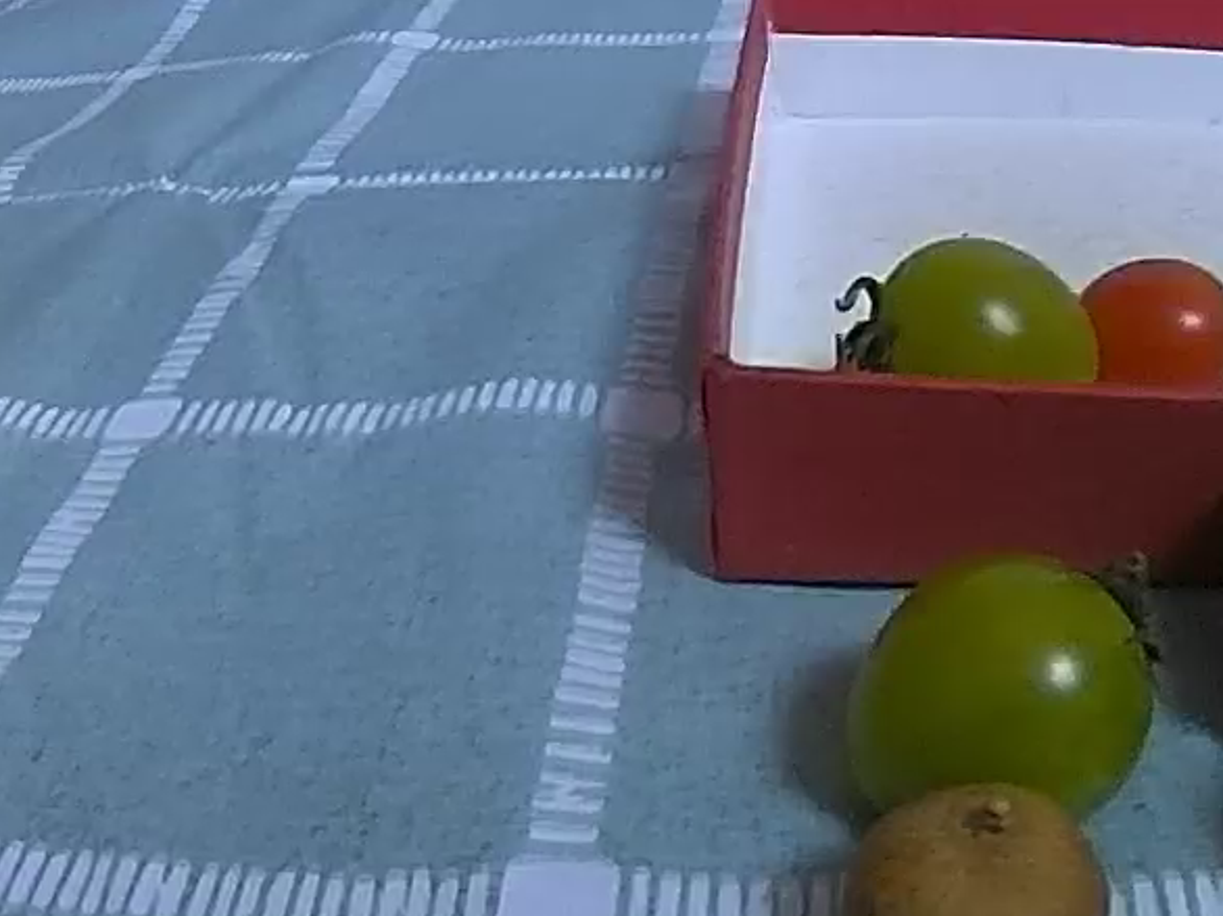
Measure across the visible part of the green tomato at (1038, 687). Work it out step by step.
Real size ≈ 3.3 cm
Endpoints: (855, 682), (1158, 691)
Size in pixels = √((1158 − 855)² + (691 − 682)²) = 303 px
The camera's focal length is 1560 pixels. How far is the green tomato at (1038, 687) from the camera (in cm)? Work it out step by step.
Distance from the camera = focal length × real size / size in pixels = 1560 × 3.3 / 303 = 17.0 cm
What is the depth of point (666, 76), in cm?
38.8
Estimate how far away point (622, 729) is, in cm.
19.2
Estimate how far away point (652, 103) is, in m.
0.370
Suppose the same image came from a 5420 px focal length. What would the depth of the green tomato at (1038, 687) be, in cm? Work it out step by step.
Distance from the camera = focal length × real size / size in pixels = 5420 × 3.3 / 303 = 59.0 cm
